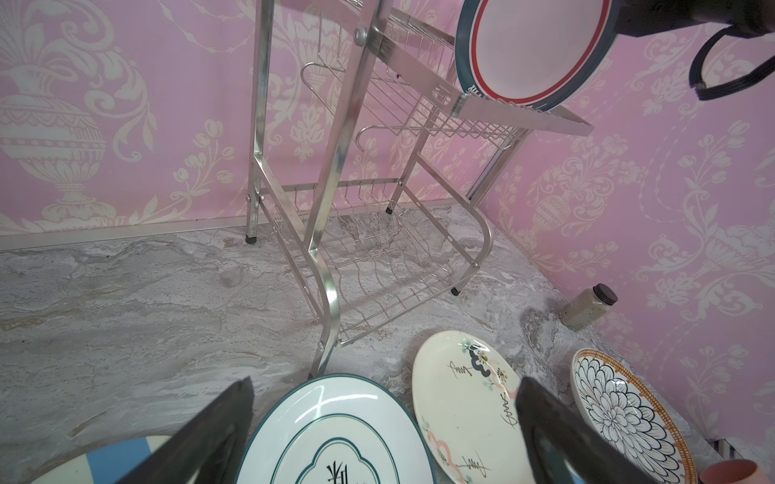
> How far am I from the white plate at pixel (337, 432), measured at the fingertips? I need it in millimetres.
I estimate 261 mm.
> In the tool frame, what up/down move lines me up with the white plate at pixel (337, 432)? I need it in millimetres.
You'd move 228 mm down.
